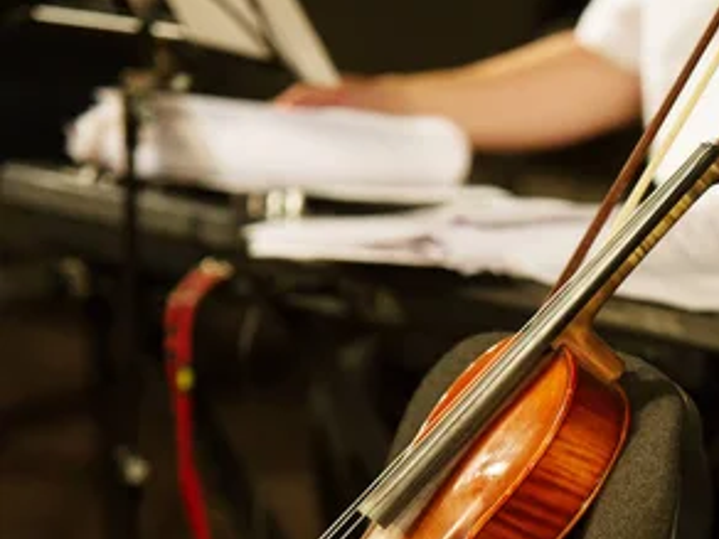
spatial distance the sheet music at 279,148 to the violin bow at 648,136:
0.73 meters
the sheet music at 279,148 camera distance:
2.57 meters
closest to lens, the spot at pixel 513,380 or the spot at pixel 365,291:
The spot at pixel 513,380
farther from camera (the spot at pixel 587,52 vs the violin bow):
The spot at pixel 587,52
the spot at pixel 190,220 to the spot at pixel 587,52 dist:
0.54 meters
